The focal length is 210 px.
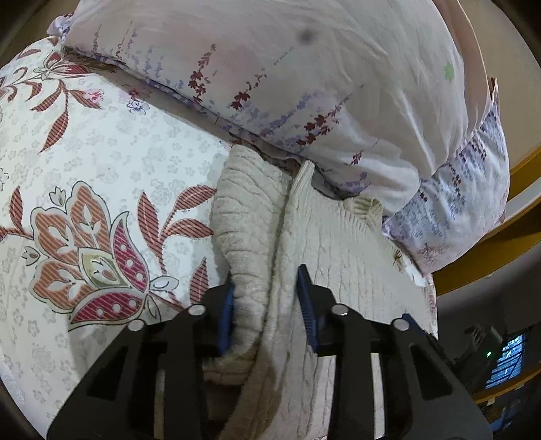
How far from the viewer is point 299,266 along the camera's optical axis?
12.3cm

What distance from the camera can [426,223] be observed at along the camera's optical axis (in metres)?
0.319

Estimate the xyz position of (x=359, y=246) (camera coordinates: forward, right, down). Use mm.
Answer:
(201, 94, 26)

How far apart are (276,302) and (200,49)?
166 mm

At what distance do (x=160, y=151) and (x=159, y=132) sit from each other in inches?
0.77

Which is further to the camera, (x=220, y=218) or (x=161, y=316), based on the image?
(x=220, y=218)

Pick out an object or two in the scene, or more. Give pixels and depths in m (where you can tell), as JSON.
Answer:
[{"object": "lit screen", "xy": [507, 359]}, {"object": "floral bedsheet", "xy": [101, 169], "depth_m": 0.092}, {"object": "sweater", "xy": [250, 220], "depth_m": 0.122}]

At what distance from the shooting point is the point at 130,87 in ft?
0.404

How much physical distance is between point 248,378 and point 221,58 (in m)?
0.191

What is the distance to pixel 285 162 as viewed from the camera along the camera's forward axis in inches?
8.21

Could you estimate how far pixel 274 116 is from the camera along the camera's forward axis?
5.94 inches

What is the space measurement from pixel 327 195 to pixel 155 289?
0.627 feet

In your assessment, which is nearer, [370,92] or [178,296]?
[178,296]

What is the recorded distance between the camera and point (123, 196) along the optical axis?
9.8cm

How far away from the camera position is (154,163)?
120mm

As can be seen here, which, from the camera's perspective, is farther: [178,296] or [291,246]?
[291,246]

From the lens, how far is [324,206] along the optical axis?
192 mm

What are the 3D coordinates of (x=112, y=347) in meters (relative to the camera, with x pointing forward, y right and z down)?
(0.049, -0.057, 0.045)
